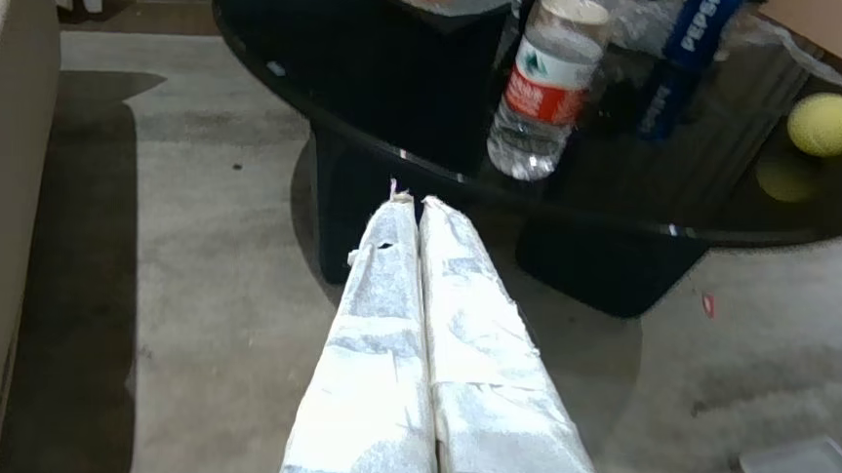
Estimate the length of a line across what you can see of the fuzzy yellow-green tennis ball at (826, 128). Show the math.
Real size ≈ 6.7 cm
Edge pixels: (826, 94), (826, 156)
Apparent size = 156 - 94 = 62 px
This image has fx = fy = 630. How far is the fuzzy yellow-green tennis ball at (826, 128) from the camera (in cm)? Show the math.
Distance = focal length * real size / apparent size = 630 * 6.7 / 62 = 68.1 cm
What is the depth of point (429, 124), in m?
0.631
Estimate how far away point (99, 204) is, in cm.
111.4
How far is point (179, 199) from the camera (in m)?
1.154
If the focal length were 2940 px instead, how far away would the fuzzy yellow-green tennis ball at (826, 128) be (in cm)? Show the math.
Distance = focal length * real size / apparent size = 2940 * 6.7 / 62 = 317.7 cm
